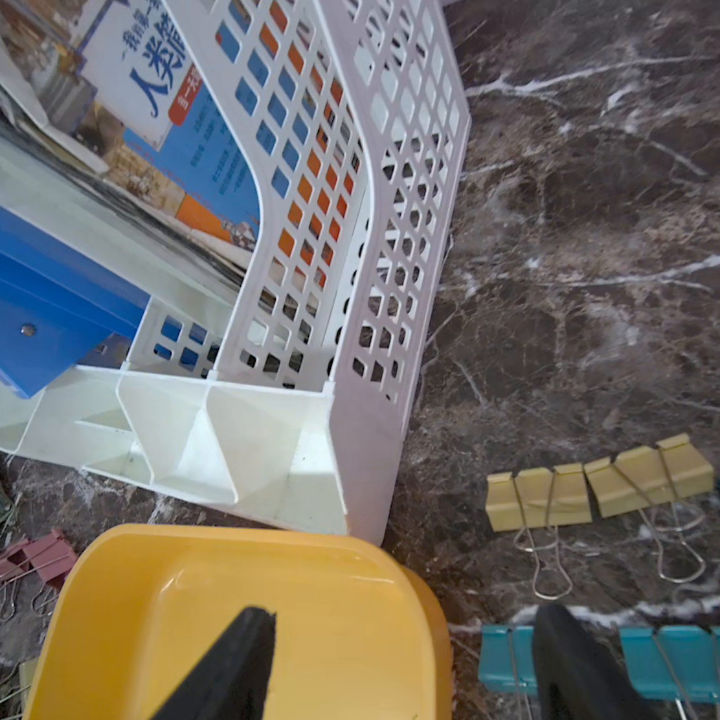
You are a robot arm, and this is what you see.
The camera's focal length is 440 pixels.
To line up on the blue binder clip at pixel [506, 664], the camera view shows the gripper should go down.
The TCP must translate sideways to align with the blue binder clip at pixel [506, 664], by 5.1 cm to the right.
Along the gripper's pointing direction, the tall cream file organiser at pixel [303, 357] lies ahead of the fingertips by 22.5 cm.
The sideways correction needed to align the end effector with the tall cream file organiser at pixel [303, 357] is 6.8 cm to the left.
